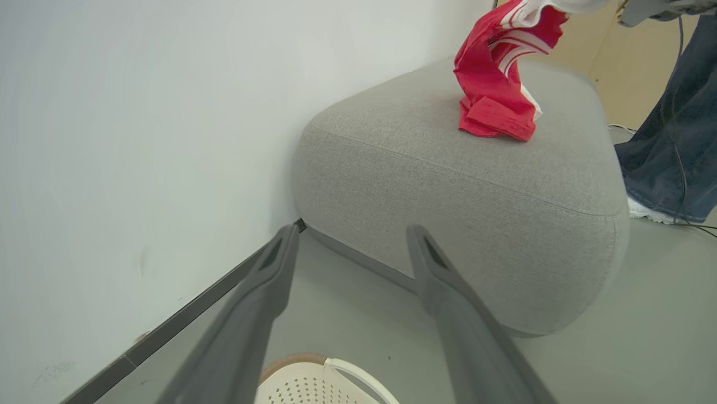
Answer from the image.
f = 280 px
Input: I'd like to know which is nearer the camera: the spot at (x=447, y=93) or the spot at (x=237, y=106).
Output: spot at (x=237, y=106)
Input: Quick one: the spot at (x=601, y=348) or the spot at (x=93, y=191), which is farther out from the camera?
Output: spot at (x=601, y=348)
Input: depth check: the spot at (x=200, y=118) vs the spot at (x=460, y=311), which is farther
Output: spot at (x=200, y=118)
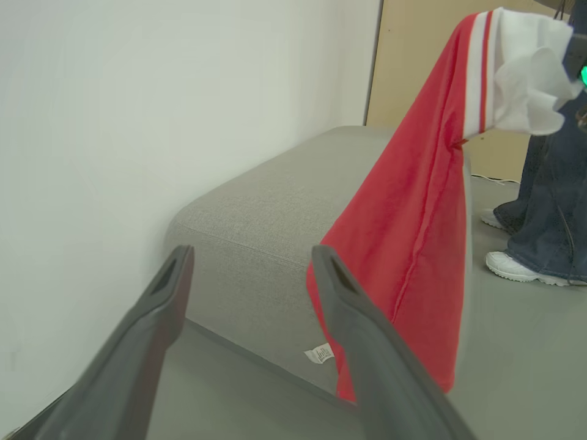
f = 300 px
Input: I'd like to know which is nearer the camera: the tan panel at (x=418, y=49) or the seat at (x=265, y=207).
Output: seat
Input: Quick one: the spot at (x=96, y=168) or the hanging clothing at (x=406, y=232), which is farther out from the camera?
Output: spot at (x=96, y=168)
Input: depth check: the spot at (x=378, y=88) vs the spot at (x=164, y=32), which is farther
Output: spot at (x=378, y=88)
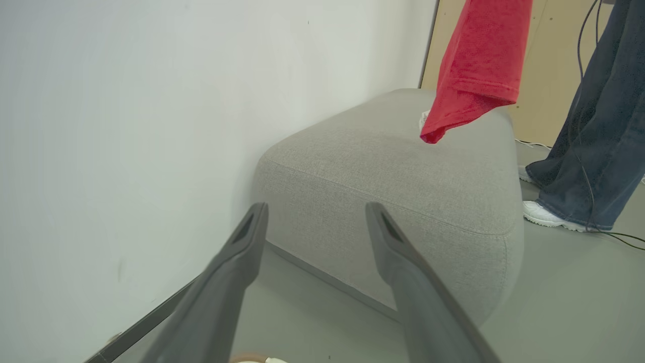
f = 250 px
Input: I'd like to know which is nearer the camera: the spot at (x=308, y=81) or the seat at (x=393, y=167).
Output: seat at (x=393, y=167)
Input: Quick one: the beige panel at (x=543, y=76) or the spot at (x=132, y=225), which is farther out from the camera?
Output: beige panel at (x=543, y=76)
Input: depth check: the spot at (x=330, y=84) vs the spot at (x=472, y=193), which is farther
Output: spot at (x=330, y=84)
